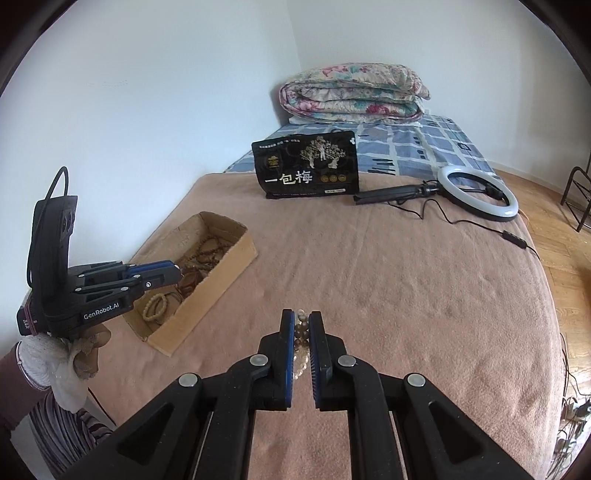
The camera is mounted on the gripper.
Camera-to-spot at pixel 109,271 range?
0.177 m.
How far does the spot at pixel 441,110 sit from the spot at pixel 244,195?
1.436 m.
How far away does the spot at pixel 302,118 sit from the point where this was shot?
1.035 m.
